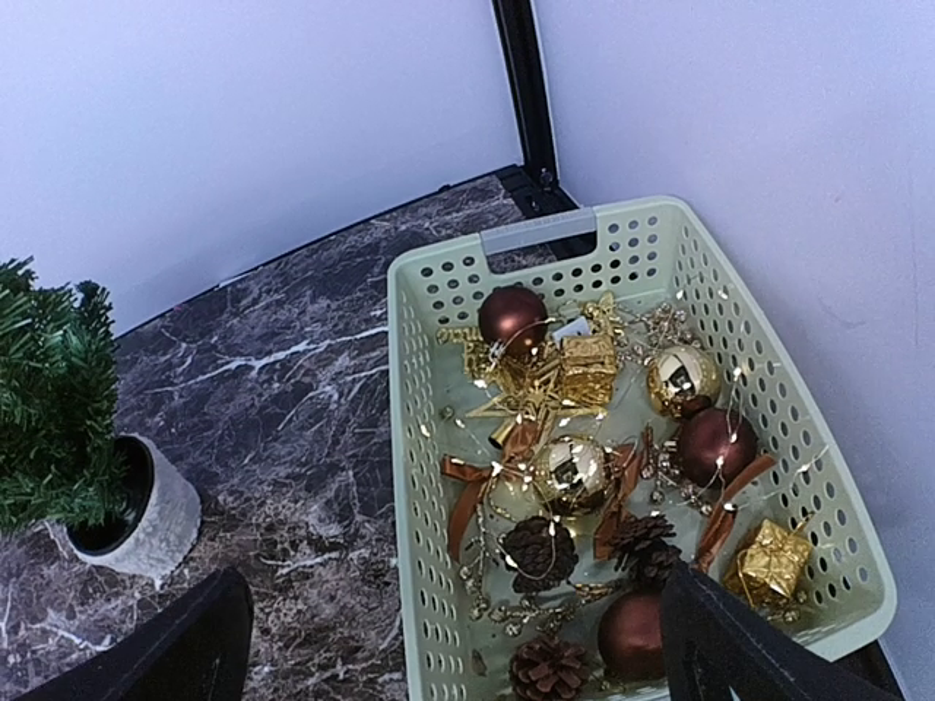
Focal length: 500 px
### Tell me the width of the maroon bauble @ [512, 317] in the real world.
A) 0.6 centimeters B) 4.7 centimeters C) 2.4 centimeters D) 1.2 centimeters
B

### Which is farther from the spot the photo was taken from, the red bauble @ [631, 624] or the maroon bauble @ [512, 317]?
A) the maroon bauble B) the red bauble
A

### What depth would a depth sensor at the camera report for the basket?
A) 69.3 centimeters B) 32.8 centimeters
B

